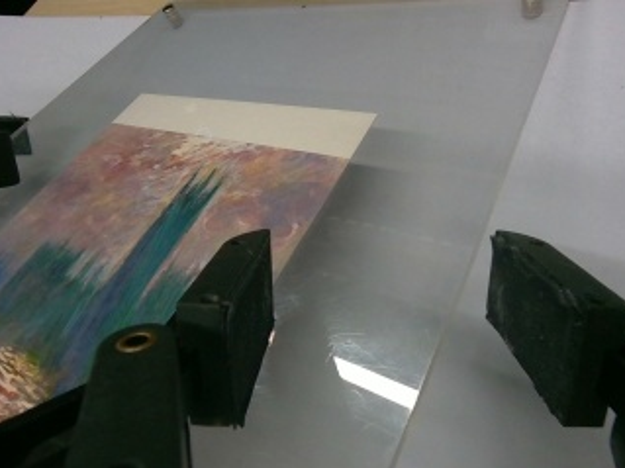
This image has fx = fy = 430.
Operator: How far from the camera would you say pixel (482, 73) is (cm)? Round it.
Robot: Approx. 16 centimeters
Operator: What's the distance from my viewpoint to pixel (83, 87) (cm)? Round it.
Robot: Approx. 30 centimeters
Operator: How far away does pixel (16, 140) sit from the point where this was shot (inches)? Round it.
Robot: Approx. 9 inches
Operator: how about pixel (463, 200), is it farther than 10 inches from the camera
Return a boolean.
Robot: False
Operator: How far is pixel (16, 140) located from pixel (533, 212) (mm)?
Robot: Approx. 258 millimeters
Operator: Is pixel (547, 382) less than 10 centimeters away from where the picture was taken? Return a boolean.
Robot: True
